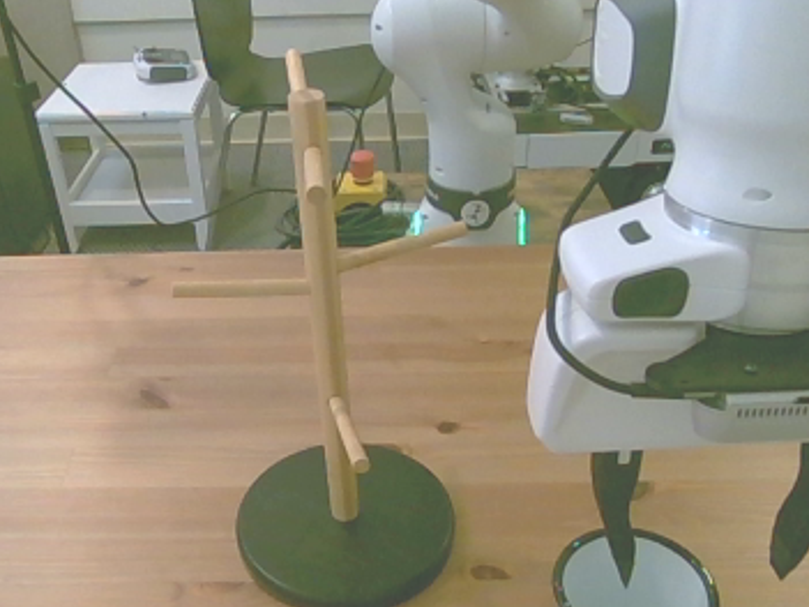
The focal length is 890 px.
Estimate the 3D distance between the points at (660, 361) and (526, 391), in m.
0.067
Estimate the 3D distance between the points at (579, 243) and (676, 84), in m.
0.080
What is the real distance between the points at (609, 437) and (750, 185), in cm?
14.0
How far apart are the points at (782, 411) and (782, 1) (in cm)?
19.6
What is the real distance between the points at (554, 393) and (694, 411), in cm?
7.0
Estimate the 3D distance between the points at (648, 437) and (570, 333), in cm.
7.8
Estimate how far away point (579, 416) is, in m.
0.431
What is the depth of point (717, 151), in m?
0.367
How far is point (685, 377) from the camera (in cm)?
42.1
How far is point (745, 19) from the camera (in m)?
0.337
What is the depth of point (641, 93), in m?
0.407
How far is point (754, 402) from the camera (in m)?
0.426
